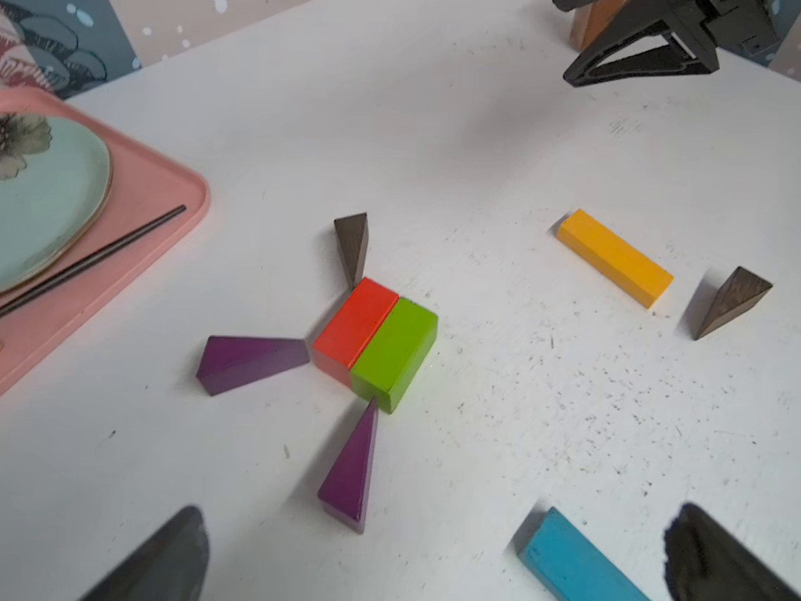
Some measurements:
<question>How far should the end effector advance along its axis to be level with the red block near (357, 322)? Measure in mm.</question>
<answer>Approx. 194 millimetres.</answer>
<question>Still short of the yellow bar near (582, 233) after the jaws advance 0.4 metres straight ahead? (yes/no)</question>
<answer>no</answer>
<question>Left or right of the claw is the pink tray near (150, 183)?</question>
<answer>Pretty sure it's left.</answer>
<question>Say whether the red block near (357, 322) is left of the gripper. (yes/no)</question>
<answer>yes</answer>
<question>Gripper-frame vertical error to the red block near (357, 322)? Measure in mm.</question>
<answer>The gripper's vertical error to the red block near (357, 322), expressed in its own frame, is 87 millimetres down.</answer>
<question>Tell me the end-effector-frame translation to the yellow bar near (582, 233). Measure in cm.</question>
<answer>You'd move 11.9 centimetres right, 7.2 centimetres down and 29.0 centimetres forward.</answer>
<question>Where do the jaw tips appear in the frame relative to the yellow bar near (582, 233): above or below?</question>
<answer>The jaw tips appear below the yellow bar near (582, 233) in the frame.</answer>
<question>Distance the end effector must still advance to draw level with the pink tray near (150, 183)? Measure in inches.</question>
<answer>12.7 inches or so.</answer>
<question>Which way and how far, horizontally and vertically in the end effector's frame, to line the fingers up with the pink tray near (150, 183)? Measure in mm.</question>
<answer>In the gripper frame, pointing the fingers straight at the pink tray near (150, 183) calls for a shift of 242 millimetres left and 44 millimetres down.</answer>
